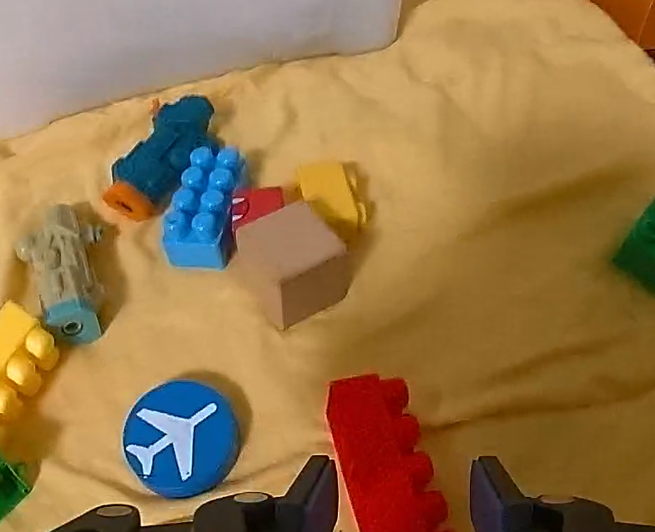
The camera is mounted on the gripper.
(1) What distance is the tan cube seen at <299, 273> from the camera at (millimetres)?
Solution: 210 millimetres
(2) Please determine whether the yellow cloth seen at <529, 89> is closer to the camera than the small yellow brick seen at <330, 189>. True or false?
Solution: False
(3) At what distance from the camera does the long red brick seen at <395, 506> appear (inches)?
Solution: 6.0 inches
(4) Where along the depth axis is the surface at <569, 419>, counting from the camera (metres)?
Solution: 0.197 metres
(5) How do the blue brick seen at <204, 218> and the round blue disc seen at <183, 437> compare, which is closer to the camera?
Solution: The round blue disc
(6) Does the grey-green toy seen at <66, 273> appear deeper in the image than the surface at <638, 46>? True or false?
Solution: False
